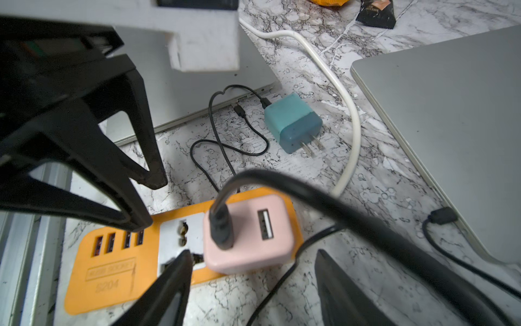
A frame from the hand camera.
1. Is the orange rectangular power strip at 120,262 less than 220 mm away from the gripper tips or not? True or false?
True
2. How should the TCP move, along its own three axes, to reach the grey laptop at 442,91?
Move the gripper 19.7 cm right, 6.1 cm up and 14.1 cm forward.
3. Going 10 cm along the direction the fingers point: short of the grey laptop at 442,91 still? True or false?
True
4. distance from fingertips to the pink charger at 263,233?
About 2.4 cm straight-line.
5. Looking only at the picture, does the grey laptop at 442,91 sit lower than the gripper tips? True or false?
False.
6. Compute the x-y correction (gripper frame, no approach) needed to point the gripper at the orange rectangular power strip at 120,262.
Go 9.3 cm left and 2.7 cm down.
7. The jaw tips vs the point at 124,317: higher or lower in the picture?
In the picture, the jaw tips appear higher than the point at 124,317.
